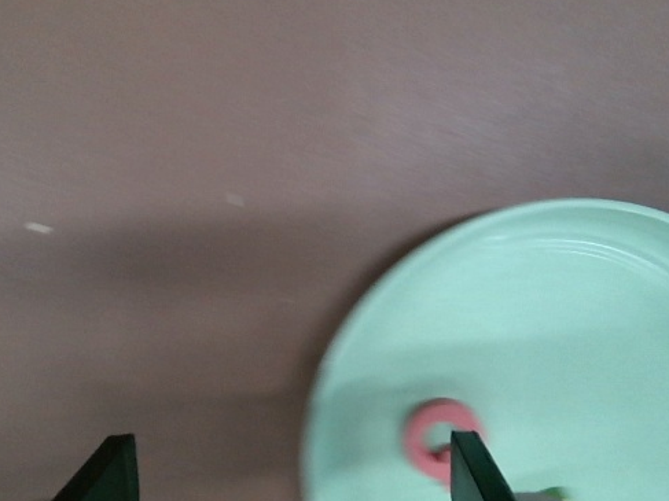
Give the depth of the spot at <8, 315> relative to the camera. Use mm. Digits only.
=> 216
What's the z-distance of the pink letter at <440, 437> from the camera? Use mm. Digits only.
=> 218
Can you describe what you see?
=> I see a pale mint-green plate on a brownish surface, with a curved pink object and a bit of something green on it, and the dark tips of my gripper at the bottom edge.
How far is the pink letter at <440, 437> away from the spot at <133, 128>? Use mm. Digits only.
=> 175
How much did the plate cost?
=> I can't tell the plate's price from a photo.
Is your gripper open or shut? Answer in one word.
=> Open
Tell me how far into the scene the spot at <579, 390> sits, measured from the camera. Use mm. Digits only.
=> 217
